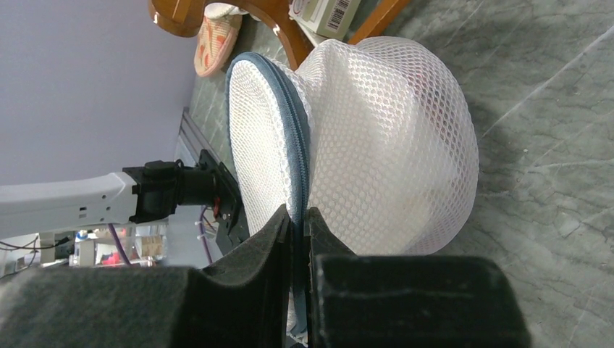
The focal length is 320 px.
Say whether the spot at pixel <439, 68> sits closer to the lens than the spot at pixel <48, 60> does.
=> Yes.
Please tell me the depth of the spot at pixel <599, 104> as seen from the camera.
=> 167 millimetres.
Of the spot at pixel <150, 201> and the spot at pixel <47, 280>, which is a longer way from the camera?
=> The spot at pixel <150, 201>.
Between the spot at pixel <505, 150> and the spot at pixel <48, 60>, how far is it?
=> 760 millimetres.
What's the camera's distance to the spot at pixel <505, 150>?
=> 202 millimetres.
